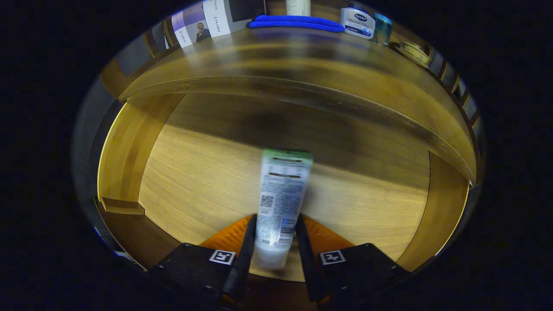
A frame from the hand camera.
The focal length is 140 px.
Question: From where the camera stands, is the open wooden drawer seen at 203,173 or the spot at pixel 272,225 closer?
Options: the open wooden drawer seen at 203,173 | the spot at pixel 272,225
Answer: the spot at pixel 272,225

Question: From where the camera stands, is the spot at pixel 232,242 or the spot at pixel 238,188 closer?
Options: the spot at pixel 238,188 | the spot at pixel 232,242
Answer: the spot at pixel 232,242

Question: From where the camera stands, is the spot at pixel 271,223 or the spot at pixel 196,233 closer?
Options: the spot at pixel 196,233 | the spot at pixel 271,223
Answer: the spot at pixel 271,223

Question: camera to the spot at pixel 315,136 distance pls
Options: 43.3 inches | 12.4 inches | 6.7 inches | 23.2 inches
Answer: 6.7 inches

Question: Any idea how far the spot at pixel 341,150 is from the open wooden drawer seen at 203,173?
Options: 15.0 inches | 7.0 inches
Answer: 7.0 inches

